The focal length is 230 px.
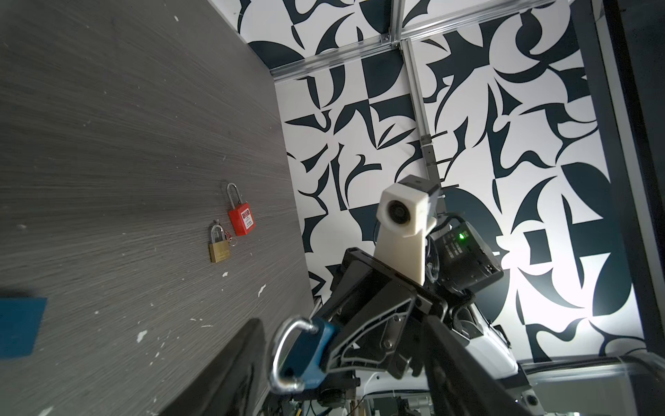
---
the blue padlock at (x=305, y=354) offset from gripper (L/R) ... left by 19 mm
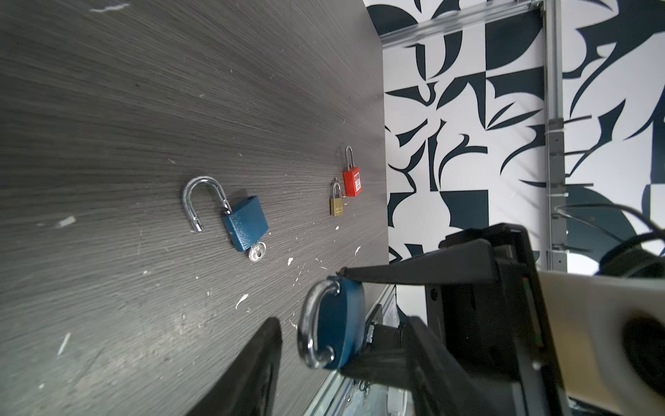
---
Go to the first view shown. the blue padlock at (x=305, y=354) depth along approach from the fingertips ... 19 mm
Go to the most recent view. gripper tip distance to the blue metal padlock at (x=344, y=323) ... 13 mm
